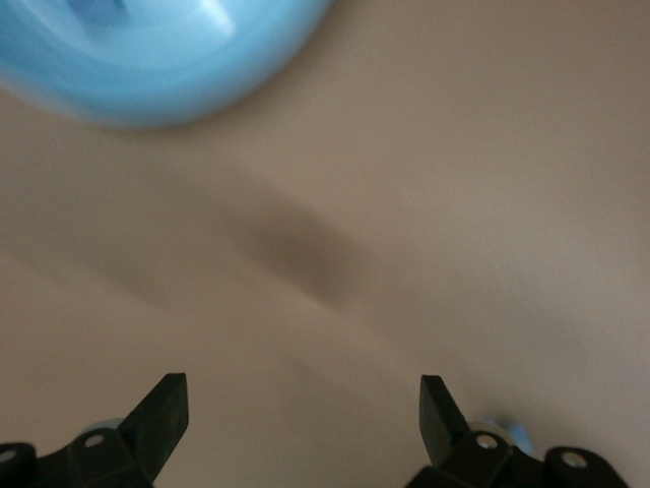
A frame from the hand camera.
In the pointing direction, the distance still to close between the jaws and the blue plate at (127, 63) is 2.6 cm.
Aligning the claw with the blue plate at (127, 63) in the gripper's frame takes 8.1 cm left and 14.5 cm up.
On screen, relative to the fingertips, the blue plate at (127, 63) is higher.
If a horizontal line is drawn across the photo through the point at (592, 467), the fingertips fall above it.
